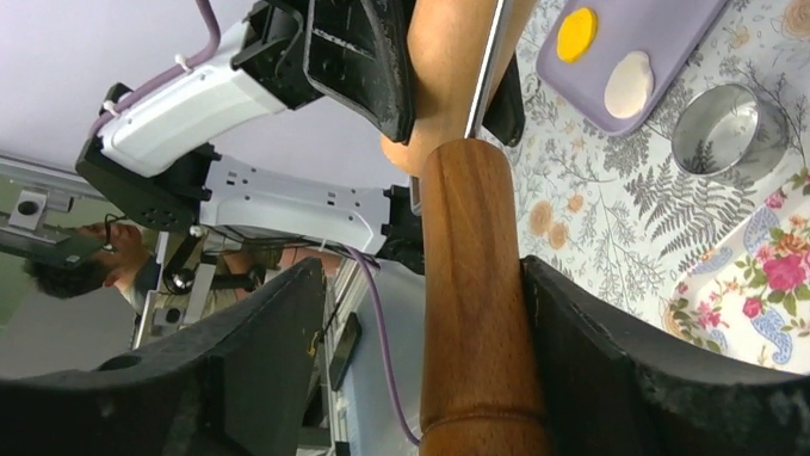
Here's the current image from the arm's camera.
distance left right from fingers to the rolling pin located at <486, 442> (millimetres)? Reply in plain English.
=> Seen from the wrist camera, the rolling pin located at <486, 442> is offset from the fingertips by 13 mm right.
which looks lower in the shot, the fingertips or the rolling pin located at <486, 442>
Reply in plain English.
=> The rolling pin located at <486, 442> is lower in the shot.
